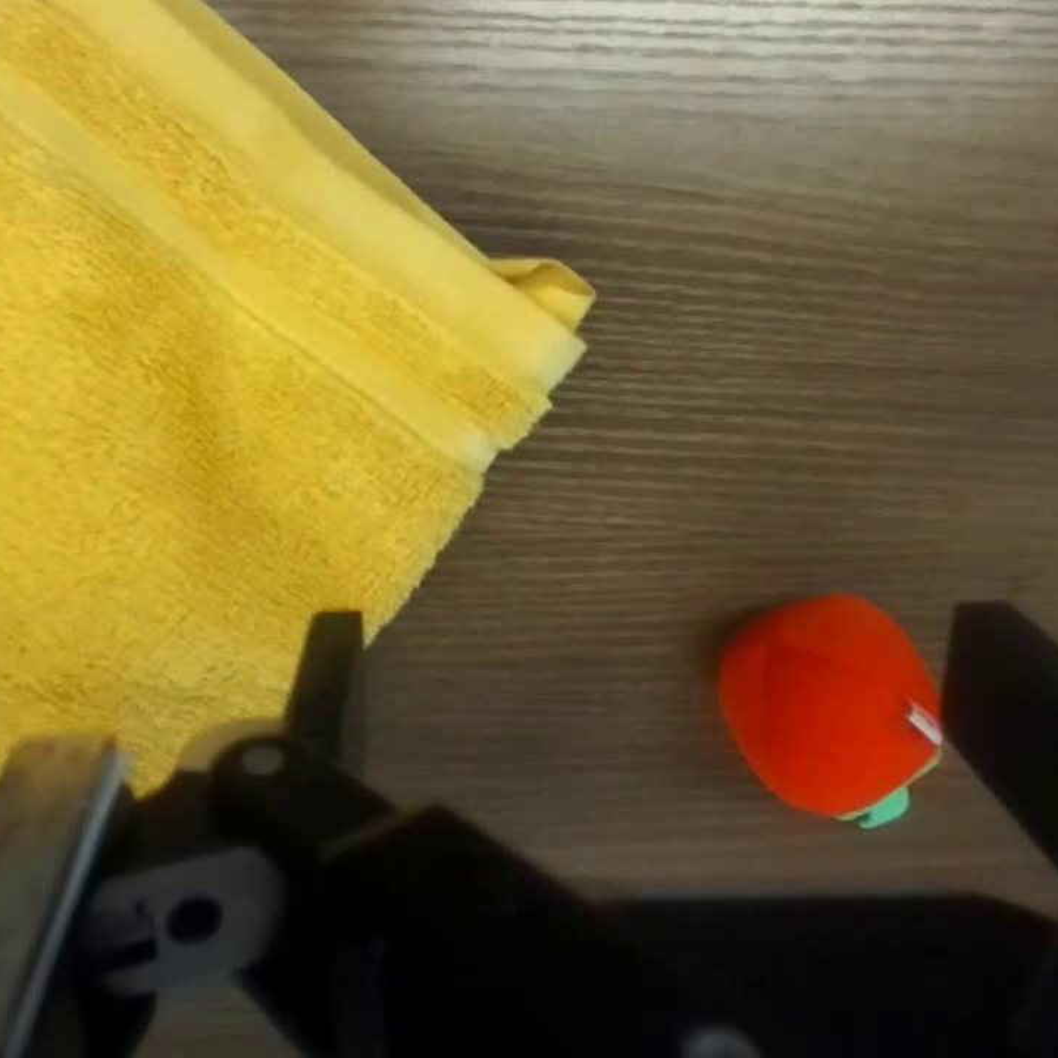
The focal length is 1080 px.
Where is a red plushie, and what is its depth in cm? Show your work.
Location: (826, 685)
Edges: (747, 757), (926, 668)
Size in the image = sqrt((926 - 747)^2 + (757 - 668)^2) = 200 px
Physical size: about 4.9 cm
Distance from the camera = focal length * physical size / size in the image = 1080 * 4.9 / 200 = 26.5 cm
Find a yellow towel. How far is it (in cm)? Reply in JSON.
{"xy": [83, 391], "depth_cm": 25.0}
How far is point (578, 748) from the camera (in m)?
0.30
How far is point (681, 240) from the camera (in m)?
0.27
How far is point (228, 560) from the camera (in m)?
0.26
